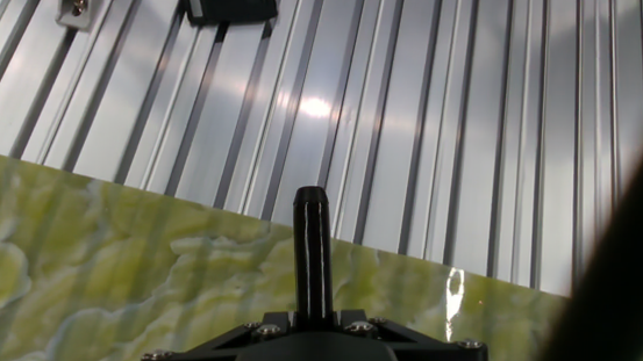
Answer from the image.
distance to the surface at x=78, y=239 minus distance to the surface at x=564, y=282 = -3 inches.
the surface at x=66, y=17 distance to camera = 18 inches.
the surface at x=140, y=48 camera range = 18 inches.
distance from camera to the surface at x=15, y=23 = 18 inches.
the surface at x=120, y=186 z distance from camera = 16 inches.
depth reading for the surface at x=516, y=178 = 19 inches.
